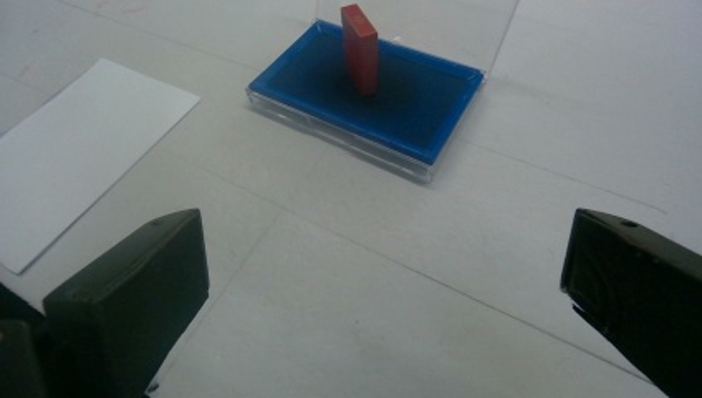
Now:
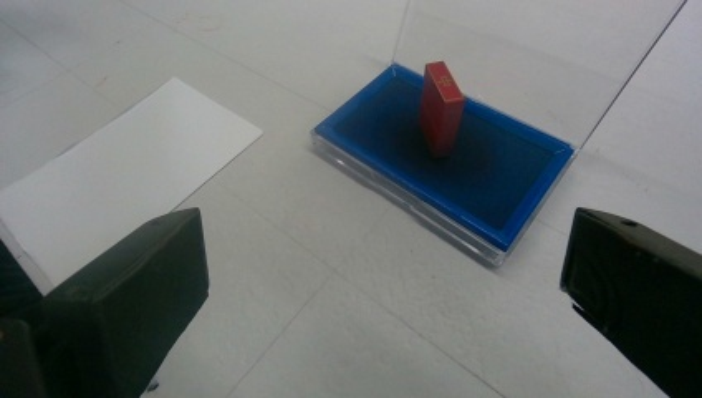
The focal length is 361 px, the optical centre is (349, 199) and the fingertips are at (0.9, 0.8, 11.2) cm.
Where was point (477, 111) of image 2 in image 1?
[397, 52]
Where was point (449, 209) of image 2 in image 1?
[381, 138]
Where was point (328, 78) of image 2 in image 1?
[258, 42]
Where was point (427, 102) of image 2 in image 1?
[348, 44]
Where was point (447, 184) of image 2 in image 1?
[377, 117]
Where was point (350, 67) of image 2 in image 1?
[277, 30]
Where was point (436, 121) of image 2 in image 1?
[357, 60]
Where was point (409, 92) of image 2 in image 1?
[334, 43]
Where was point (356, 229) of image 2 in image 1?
[300, 170]
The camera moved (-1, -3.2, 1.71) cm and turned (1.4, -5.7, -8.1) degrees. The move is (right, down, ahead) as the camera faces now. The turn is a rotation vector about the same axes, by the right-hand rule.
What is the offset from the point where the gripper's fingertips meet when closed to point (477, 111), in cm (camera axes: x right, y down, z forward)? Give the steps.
In image 1: (397, 52)
Lens distortion: small
Corrected for the turn = (397, 52) rotated by (-1.4, 5.7, 8.1) degrees = (453, 70)
Shift in y = 70 - 111 = -41 px
Pixels from centre = 70 - 199 = -129 px
Depth = (focal length * move down - pixels from centre * move ahead) / shift = (361 * (-3.2) - (-129) * 1.71) / (-41) = (-1155.2 - (-220.59)) / (-41) = -934.61 / (-41) = 22.8 cm
Right of the camera = (x - centre x) * depth / focal length = (477 - 349) * 22.8 / 361 = 8.1 cm
Down from the camera = (y - centre y) * depth / focal length = (111 - 199) * 22.8 / 361 = -5.6 cm
Offset = (right, down, depth) - fingertips = (8.1, -5.6, 22.8) - (0.9, 0.8, 11.2) = (7.2, -6.4, 11.6) cm
Would the fingertips close on that exact spot? no
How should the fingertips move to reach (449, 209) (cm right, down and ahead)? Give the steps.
In image 1: (381, 138)
Lens distortion: small
Corrected for the turn = (381, 138) rotated by (-1.4, 5.7, 8.1) degrees = (425, 154)
Shift in y = 154 - 209 = -55 px
Pixels from centre = 154 - 199 = -45 px
Depth = (focal length * move down - pixels from centre * move ahead) / shift = (361 * (-3.2) - (-45) * 1.71) / (-55) = (-1155.2 - (-76.95)) / (-55) = -1078.25 / (-55) = 19.6 cm
Right of the camera = (x - centre x) * depth / focal length = (449 - 349) * 19.6 / 361 = 5.4 cm
Down from the camera = (y - centre y) * depth / focal length = (209 - 199) * 19.6 / 361 = 0.5 cm
Offset = (right, down, depth) - fingertips = (5.4, 0.5, 19.6) - (0.9, 0.8, 11.2) = (4.5, -0.3, 8.4) cm
Would the fingertips close on that exact spot? no
